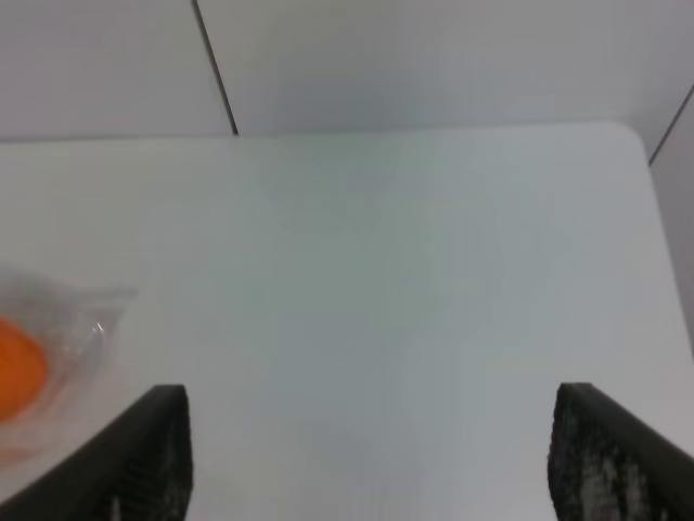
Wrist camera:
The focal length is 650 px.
Find the depth of the bag located at (59, 331). [millimeters] Roughly is fine. Just the number.
=> 504
Point (131, 256) vs point (611, 24), which is nearer the lens?
=> point (611, 24)
Distance of point (633, 216) from the lens? [millimeters] Roughly is fine. Just the number.
=> 528
Tell me the distance between the camera and point (670, 103). [millimeters] Roughly is fine. Just the number.
=> 536
Between point (307, 459) and point (154, 135), what's closest to the camera?
=> point (307, 459)
distance camera point (441, 22)
[millimeters] Roughly is fine. Just the number.
=> 456
